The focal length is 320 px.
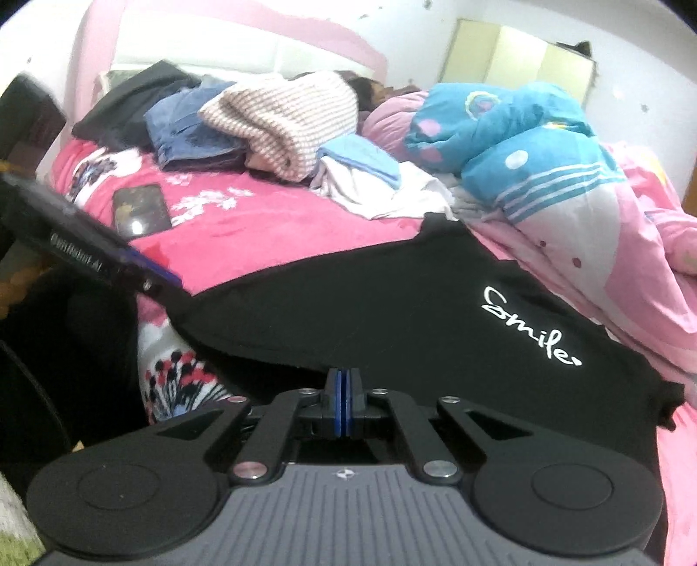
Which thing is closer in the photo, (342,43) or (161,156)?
(161,156)

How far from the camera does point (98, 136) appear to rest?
50.5cm

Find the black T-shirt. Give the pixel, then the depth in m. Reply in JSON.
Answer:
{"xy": [392, 314], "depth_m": 0.302}

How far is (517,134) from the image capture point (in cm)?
61.7

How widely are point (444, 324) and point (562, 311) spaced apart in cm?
24.3

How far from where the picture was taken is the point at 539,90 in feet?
1.884

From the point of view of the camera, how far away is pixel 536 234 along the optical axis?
0.535 metres

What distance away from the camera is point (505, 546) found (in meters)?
0.036

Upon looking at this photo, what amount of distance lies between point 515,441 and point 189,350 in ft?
0.685

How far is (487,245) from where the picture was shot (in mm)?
594

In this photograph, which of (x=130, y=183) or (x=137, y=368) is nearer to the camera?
(x=137, y=368)

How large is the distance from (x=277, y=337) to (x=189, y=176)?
1.294 ft

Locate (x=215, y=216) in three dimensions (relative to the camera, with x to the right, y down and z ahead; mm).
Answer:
(-158, -99, 365)

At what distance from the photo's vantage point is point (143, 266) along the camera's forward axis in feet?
0.660

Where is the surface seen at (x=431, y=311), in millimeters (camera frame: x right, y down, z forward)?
(87, 13, 328)

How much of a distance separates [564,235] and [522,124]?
0.327 m

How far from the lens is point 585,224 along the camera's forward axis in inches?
16.58
